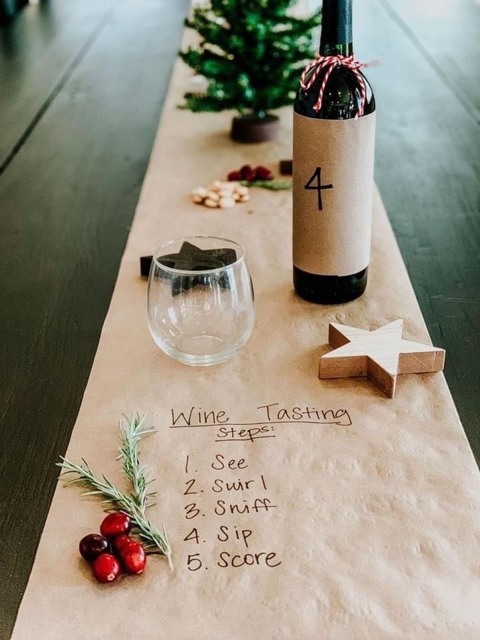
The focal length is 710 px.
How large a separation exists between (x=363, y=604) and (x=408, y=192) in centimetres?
86

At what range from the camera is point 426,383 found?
2.38ft

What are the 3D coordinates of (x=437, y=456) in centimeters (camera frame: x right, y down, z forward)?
(18, 12, 63)

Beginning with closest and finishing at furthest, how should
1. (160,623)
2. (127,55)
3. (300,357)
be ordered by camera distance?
(160,623) → (300,357) → (127,55)

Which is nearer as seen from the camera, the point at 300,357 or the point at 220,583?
the point at 220,583

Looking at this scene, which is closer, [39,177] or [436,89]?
[39,177]

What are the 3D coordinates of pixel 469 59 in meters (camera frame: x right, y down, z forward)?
(0.63, -0.71, 1.93)

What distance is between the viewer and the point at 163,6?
2.78 m

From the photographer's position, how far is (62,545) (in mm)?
554

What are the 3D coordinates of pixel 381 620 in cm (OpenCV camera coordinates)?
(10, 21, 49)

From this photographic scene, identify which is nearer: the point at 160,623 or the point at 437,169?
the point at 160,623

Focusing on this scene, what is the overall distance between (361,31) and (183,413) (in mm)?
1935

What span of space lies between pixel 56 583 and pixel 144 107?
1.40 metres

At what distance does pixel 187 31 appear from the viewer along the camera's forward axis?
237 cm

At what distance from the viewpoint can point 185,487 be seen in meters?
0.60

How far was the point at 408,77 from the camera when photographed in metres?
1.84

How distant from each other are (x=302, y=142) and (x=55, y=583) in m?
0.51

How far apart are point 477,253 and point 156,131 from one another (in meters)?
0.82

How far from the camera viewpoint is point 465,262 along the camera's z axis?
38.8 inches

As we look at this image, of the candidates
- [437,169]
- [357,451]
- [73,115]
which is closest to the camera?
[357,451]

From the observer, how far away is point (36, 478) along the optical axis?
0.63m

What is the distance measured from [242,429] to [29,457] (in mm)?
198

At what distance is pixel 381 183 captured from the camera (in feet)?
4.15
